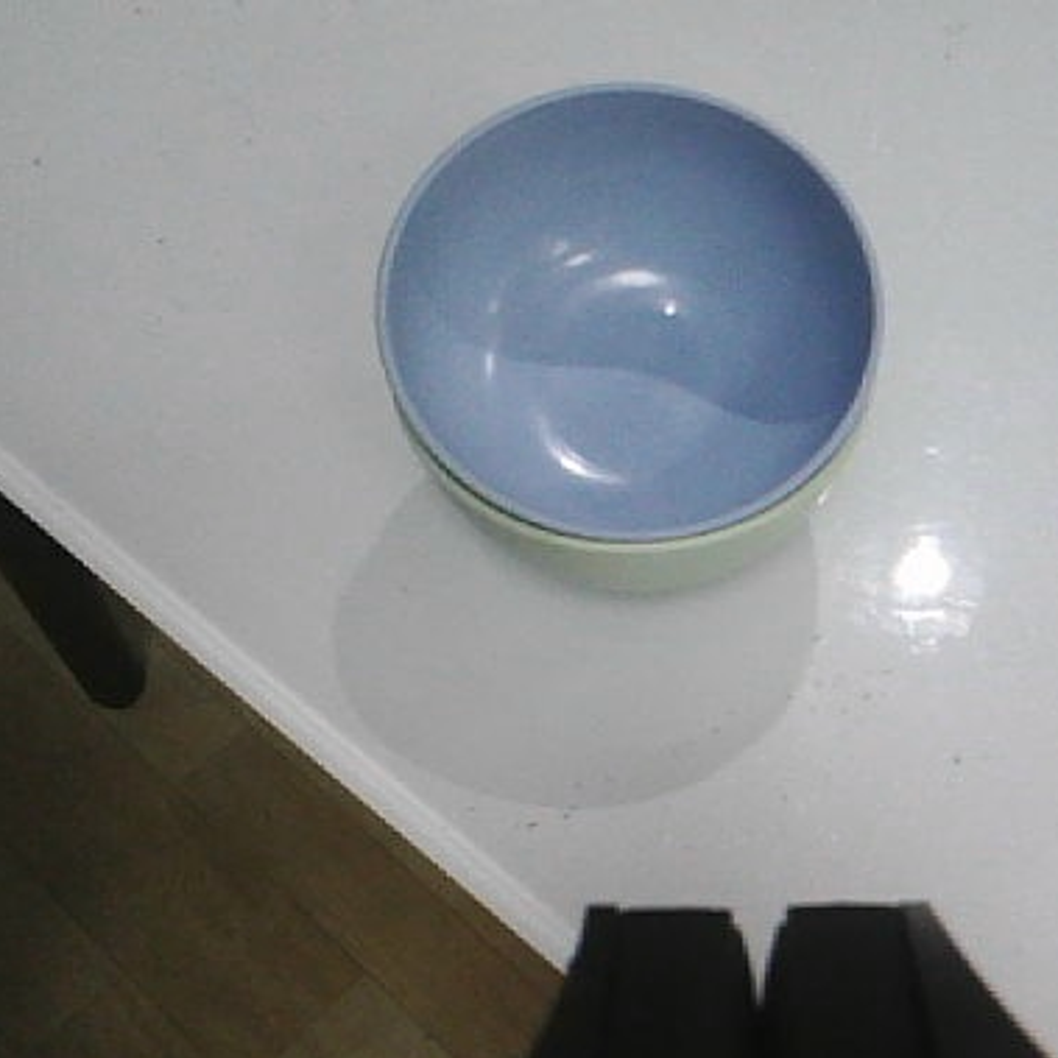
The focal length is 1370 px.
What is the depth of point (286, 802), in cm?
118.5
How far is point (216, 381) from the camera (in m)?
0.443
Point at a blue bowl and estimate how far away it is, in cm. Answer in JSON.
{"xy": [626, 300], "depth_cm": 42.6}
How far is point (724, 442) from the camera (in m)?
0.415
